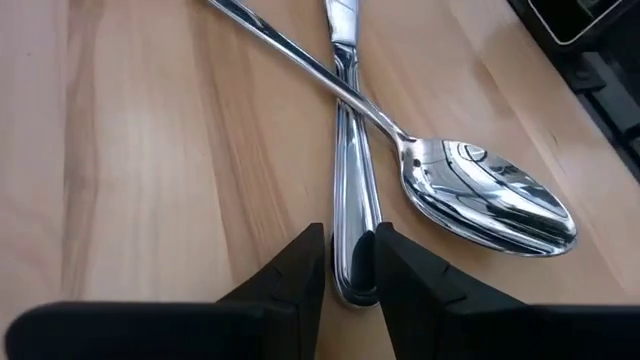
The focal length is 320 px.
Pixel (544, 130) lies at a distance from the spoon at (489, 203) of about 6.9 centimeters.
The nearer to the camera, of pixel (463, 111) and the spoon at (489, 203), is the spoon at (489, 203).
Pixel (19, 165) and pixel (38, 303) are 4.2 centimeters apart.
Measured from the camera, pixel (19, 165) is 9.5 centimeters away.
